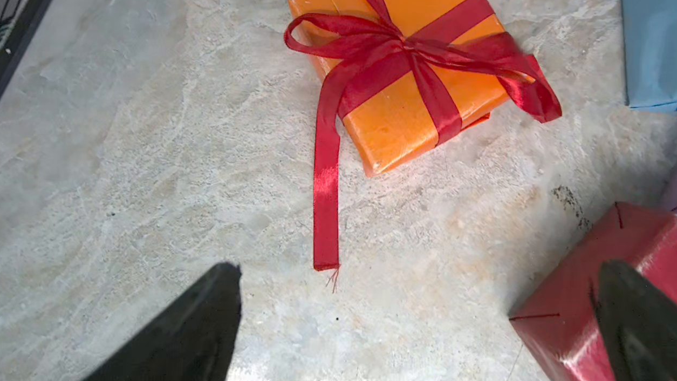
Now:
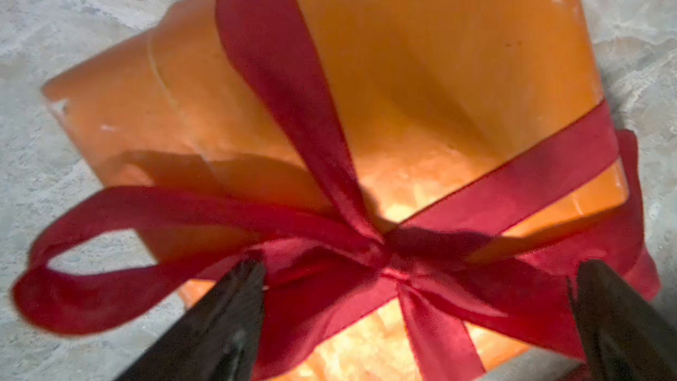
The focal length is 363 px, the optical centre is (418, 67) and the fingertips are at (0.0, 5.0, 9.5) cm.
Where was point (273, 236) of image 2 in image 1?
[362, 32]
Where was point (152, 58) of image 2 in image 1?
out of view
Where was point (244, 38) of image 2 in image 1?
out of view
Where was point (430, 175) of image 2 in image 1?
[418, 18]
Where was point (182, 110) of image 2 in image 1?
out of view
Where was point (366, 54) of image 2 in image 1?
out of view
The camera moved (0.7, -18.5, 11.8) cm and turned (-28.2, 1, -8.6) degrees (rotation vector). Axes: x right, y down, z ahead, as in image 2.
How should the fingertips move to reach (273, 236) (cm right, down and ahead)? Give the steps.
In image 1: (362, 32)
Lens distortion: small
With the camera's turn undone = (362, 32) rotated by (28.2, -1, 8.6) degrees = (366, -186)
Parallax in y = -186 − 236 = -422 px
Pixels from centre = -186 − 67 = -253 px
Depth = (focal length × move down − pixels from centre × move ahead) ÷ parallax = (363 × (-18.5) − (-253) × 11.8) ÷ (-422) = (-6715.5 − (-2985.4)) ÷ (-422) = -3730.1 ÷ (-422) = 8.8 cm
Right of the camera ≈ -3.5 cm
Down from the camera ≈ 3.8 cm
Offset = (right, down, depth) − fingertips = (-3.5, 3.8, 8.8) − (0.0, 5.0, 9.5) = (-3.5, -1.2, -0.7) cm
Would the fingertips close on that exact spot? maybe
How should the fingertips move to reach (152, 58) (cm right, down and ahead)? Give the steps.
In image 1: out of view, so can't triangulate
Depth ≈ 8.6 cm
Right of the camera = (x − centre x) × depth ÷ focal length = (152 − 418) × 8.6 ÷ 363 = -6.3 cm
Down from the camera = (y − centre y) × depth ÷ focal length = (58 − 67) × 8.6 ÷ 363 = -0.2 cm
Offset = (right, down, depth) − fingertips = (-6.3, -0.2, 8.6) − (0.0, 5.0, 9.5) = (-6.3, -5.2, -0.9) cm
Would the fingertips close on that exact spot? no
